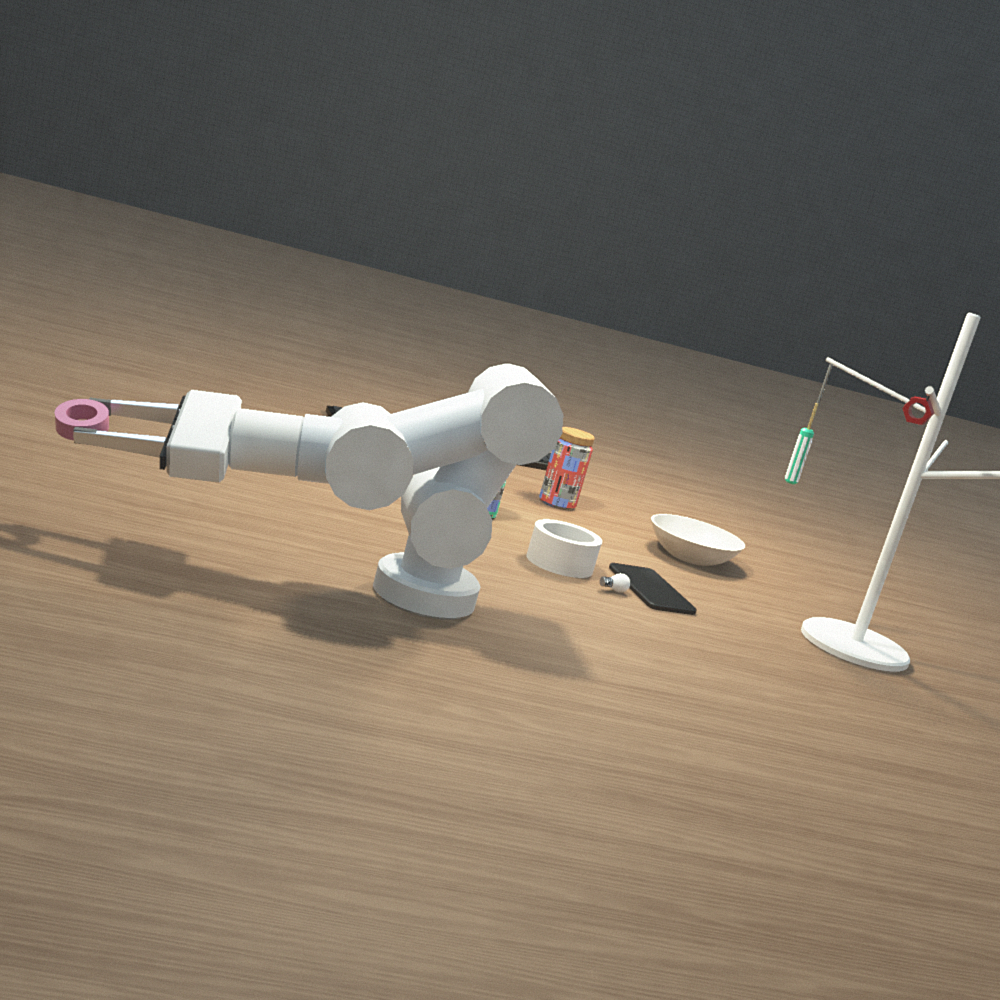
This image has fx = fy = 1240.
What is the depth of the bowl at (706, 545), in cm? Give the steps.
Real size ≈ 13.2 cm
Opposite edges: (653, 528), (736, 555)
Size in pixels = √((736 − 653)² + (555 − 528)²) = 87 px
Depth = focal length × real size ÷ size in pixels = 1240 × 13.2 ÷ 87 = 188.1 cm
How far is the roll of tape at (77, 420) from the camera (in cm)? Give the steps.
Real size ≈ 5.3 cm
Opposite edges: (55, 420), (108, 420)
Size in pixels = 108 − 55 = 53 px
Depth = focal length × real size ÷ size in pixels = 1240 × 5.3 ÷ 53 = 124.0 cm
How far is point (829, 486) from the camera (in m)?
2.879
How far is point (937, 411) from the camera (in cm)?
160.5
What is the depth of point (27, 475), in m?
1.510
